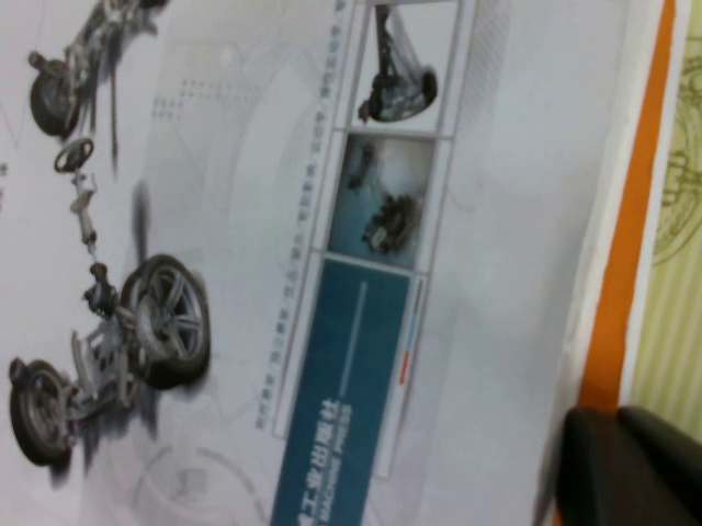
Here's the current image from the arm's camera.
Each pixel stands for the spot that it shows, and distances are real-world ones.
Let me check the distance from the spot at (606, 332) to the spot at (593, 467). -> Around 0.027 m
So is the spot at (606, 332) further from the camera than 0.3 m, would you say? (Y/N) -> N
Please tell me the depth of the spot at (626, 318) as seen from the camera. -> Around 0.114 m
